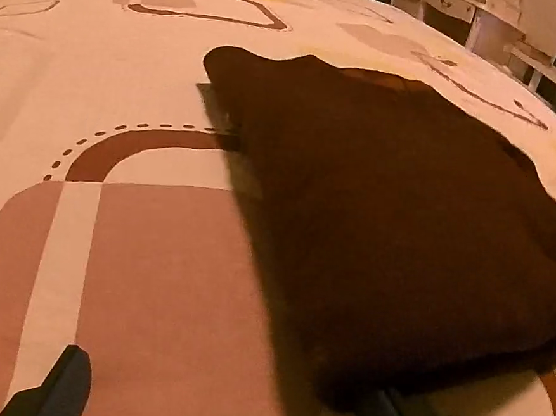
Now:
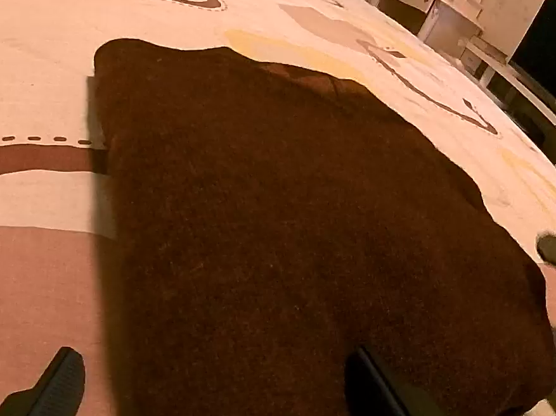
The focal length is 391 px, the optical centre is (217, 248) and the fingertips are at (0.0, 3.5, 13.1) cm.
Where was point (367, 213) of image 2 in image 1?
[444, 183]
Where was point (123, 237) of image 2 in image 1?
[263, 191]
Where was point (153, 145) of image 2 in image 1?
[275, 125]
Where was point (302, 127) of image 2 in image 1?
[386, 117]
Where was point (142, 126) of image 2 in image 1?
[263, 111]
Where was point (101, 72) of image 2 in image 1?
[215, 72]
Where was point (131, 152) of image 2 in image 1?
[259, 130]
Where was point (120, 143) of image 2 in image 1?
[248, 123]
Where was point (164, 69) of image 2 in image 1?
[267, 71]
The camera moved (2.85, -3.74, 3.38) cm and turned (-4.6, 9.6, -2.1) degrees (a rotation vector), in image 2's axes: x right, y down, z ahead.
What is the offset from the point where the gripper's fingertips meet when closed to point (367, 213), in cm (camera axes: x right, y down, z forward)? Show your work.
In image 1: (444, 183)
Lens distortion: too large to triangulate
Depth ≈ 14.7 cm
Right of the camera ≈ 6.0 cm
Down from the camera ≈ -1.4 cm
From the fingertips = (right, down, depth) − fingertips = (6.0, -1.4, 14.7) − (0.0, 3.5, 13.1) = (6.0, -4.9, 1.6) cm
Would the fingertips close on that exact spot? no
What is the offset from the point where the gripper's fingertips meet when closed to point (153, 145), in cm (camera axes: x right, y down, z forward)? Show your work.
In image 1: (275, 125)
Lens distortion: too large to triangulate
Depth ≈ 14.5 cm
Right of the camera ≈ -2.5 cm
Down from the camera ≈ -4.0 cm
From the fingertips = (right, down, depth) − fingertips = (-2.5, -4.0, 14.5) − (0.0, 3.5, 13.1) = (-2.5, -7.5, 1.4) cm
Would the fingertips close on that exact spot? no
